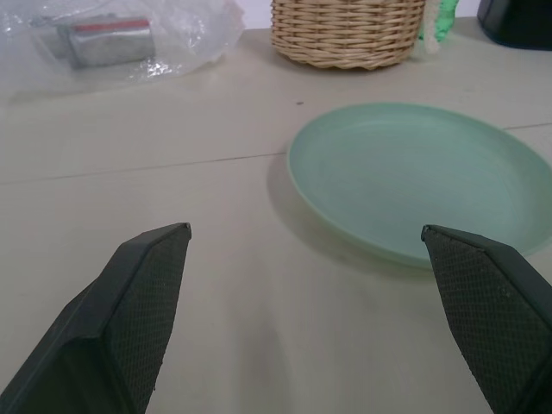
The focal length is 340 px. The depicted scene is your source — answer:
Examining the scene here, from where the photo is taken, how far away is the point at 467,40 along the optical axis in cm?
52.7

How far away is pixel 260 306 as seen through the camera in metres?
0.185

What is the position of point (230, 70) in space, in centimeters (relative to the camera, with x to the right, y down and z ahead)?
(-5.9, -18.0, 44.1)

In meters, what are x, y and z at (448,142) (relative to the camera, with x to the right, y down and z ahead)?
(0.154, -0.059, 0.303)

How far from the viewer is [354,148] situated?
29.2 centimetres

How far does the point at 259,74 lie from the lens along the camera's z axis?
42.9 centimetres

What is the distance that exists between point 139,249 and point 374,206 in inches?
7.41

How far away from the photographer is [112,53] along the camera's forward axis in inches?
17.49

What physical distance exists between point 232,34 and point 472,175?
37.2 cm

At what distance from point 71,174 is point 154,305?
10.08 inches

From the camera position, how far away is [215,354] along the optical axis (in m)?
0.164

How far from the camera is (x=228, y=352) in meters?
0.166

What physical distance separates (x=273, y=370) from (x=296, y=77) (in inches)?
13.97

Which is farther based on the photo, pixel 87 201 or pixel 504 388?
pixel 87 201

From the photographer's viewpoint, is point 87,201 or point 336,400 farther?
point 87,201

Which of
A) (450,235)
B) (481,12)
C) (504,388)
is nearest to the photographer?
(504,388)

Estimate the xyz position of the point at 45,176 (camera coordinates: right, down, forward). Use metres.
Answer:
(-0.191, -0.026, 0.279)

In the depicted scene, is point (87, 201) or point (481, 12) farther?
point (481, 12)

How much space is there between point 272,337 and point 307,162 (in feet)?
0.470

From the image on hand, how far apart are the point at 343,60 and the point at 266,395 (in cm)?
40.1

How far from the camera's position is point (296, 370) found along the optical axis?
0.159 metres

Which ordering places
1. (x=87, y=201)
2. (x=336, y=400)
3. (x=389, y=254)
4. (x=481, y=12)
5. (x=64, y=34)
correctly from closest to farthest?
(x=336, y=400)
(x=389, y=254)
(x=87, y=201)
(x=64, y=34)
(x=481, y=12)

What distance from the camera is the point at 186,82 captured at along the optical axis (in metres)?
0.417
